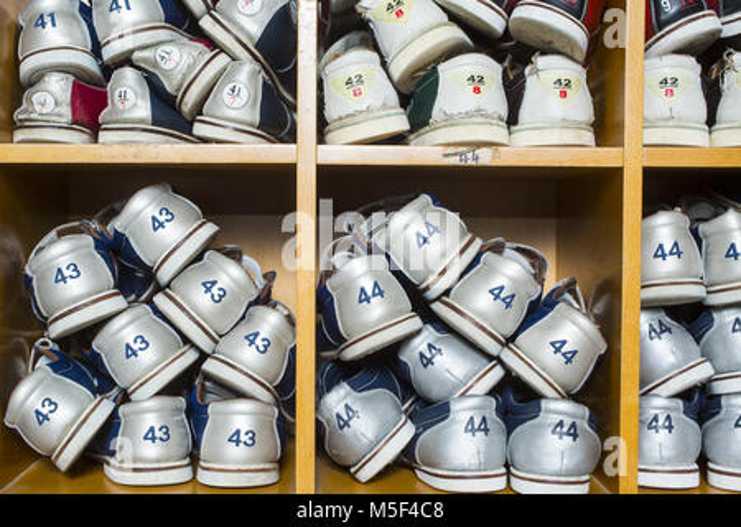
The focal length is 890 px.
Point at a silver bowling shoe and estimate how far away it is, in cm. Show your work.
Location: (494, 293)
Edges: (460, 333), (534, 249)
Apparent span = √((534 − 460)² + (333 − 249)²) = 112 px
True span ≈ 9.5 cm
Depth = focal length × true span ÷ apparent span = 890 × 9.5 ÷ 112 = 75.5 cm
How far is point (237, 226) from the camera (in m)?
0.930
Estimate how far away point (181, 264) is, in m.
0.774
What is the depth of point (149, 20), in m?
0.777
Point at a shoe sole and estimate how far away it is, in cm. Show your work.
Location: (461, 134)
Edges: (409, 139), (507, 130)
Apparent span = √((507 − 409)² + (139 − 130)²) = 98 px
True span ≈ 8.3 cm
Depth = focal length × true span ÷ apparent span = 890 × 8.3 ÷ 98 = 75.4 cm
